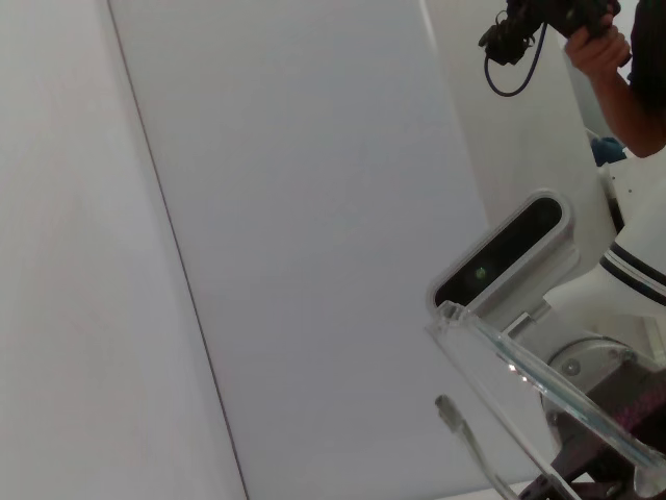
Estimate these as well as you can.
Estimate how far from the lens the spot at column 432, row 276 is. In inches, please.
29.6in
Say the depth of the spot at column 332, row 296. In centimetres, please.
78.3cm
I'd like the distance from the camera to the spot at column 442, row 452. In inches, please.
30.0in
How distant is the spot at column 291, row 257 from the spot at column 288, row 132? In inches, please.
6.1in
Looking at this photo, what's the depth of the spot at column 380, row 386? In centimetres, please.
77.5cm
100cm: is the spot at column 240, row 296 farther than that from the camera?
no
